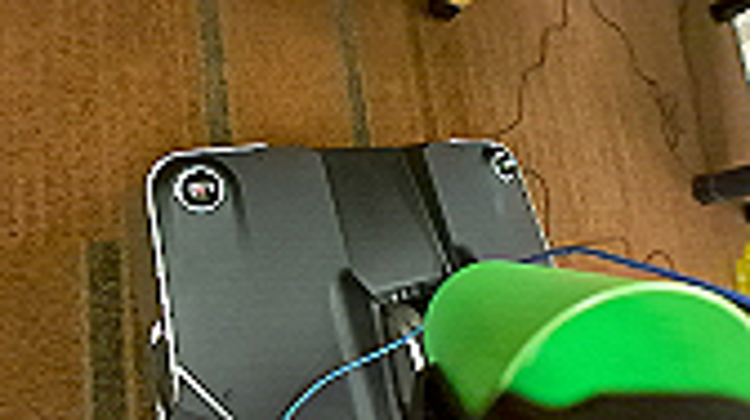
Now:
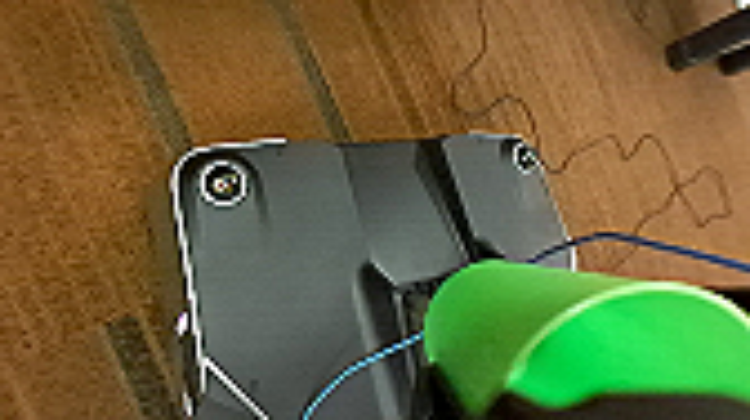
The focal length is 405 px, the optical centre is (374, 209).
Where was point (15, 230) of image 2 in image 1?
[45, 131]
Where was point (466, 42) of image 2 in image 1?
[501, 110]
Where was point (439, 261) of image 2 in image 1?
[419, 269]
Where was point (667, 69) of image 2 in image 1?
[691, 199]
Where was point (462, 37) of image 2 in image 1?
[498, 105]
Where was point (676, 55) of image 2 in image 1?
[702, 190]
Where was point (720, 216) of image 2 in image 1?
hidden
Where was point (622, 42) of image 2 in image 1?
[651, 159]
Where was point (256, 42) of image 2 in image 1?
[313, 49]
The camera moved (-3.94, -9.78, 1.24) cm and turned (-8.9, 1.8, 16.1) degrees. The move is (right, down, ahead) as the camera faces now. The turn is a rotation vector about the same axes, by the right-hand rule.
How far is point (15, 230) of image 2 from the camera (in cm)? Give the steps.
Same point in image 1: (45, 131)
Lens distortion: small
Without the rotation = (45, 131) rotated by (8.9, -1.8, -16.1) degrees = (-4, 164)
Shift in y = 164 - 230 = -66 px
Pixels from centre = 164 - 209 = -45 px
Depth = (focal length * move down - pixels from centre * move ahead) / shift = (405 * (-9.78) - (-45) * 1.24) / (-66) = (-3960.9 - (-55.8)) / (-66) = -3905.1 / (-66) = 59.2 cm
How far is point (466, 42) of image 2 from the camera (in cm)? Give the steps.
Same point in image 1: (501, 110)
Lens distortion: small
Without the rotation = (501, 110) rotated by (8.9, -1.8, -16.1) degrees = (451, 10)
Shift in y = 10 - 42 = -32 px
Pixels from centre = 10 - 209 = -199 px
Depth = (focal length * move down - pixels from centre * move ahead) / shift = (405 * (-9.78) - (-199) * 1.24) / (-32) = (-3960.9 - (-246.76)) / (-32) = -3714.14 / (-32) = 116.1 cm
